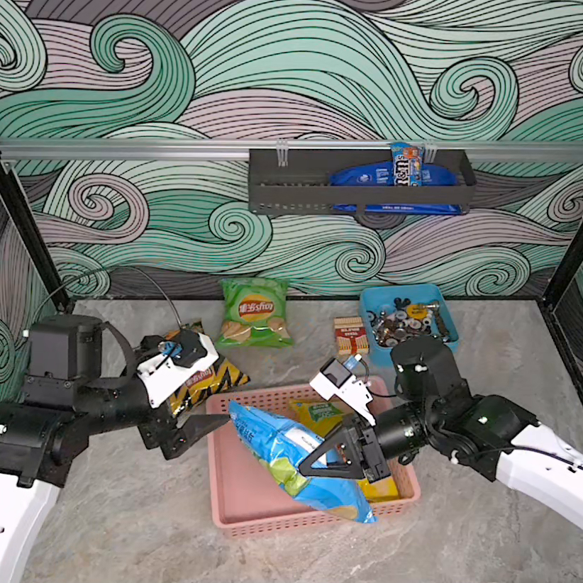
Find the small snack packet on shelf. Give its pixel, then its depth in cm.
(407, 156), 92.5 cm
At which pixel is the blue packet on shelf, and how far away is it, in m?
(369, 174), 0.947 m
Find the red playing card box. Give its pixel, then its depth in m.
(352, 339), 1.135 m
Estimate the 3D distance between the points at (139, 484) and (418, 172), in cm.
75.0
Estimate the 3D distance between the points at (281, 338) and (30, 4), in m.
0.716
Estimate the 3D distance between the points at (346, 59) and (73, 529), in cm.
91.8
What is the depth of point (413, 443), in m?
0.616
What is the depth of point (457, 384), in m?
0.590
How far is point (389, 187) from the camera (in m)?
0.931
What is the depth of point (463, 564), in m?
0.847
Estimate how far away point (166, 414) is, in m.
0.559
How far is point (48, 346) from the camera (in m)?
0.480
